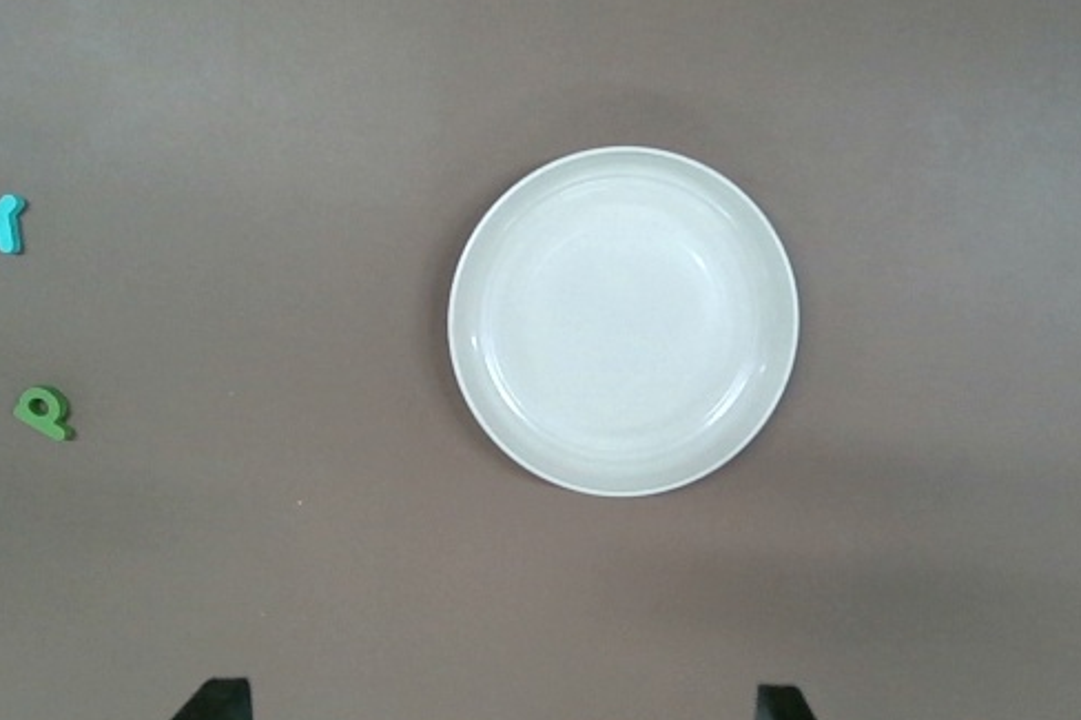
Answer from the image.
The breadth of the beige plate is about 201 mm.
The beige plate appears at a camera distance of 502 mm.
